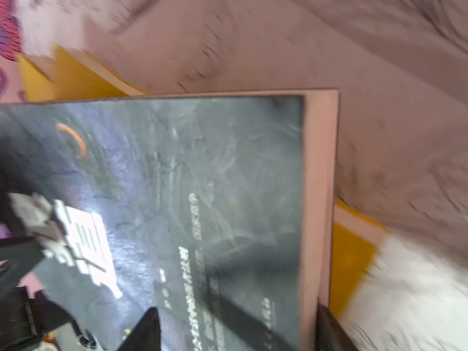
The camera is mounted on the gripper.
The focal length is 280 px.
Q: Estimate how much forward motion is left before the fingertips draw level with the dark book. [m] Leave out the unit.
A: 0.018
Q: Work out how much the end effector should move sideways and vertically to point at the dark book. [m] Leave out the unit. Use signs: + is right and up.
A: [-0.020, 0.036]
